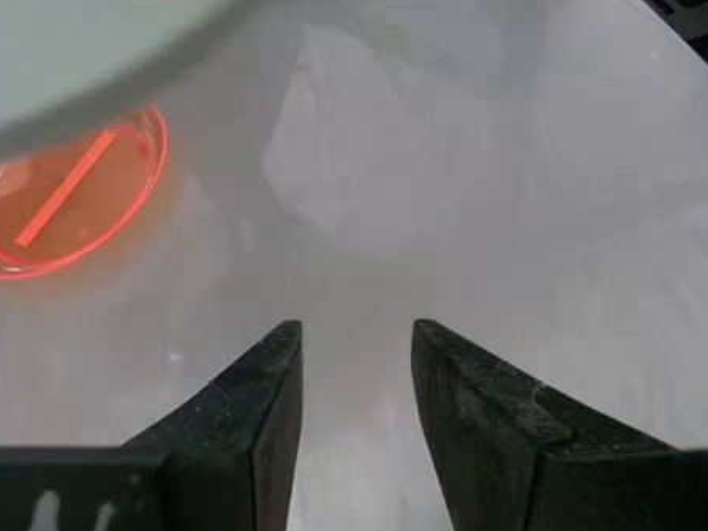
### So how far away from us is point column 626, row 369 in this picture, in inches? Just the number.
8.6

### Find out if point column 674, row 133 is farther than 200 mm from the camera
Yes

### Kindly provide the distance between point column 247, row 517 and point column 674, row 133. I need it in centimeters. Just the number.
29.8

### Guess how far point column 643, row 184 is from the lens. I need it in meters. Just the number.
0.263

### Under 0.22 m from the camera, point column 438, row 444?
Yes

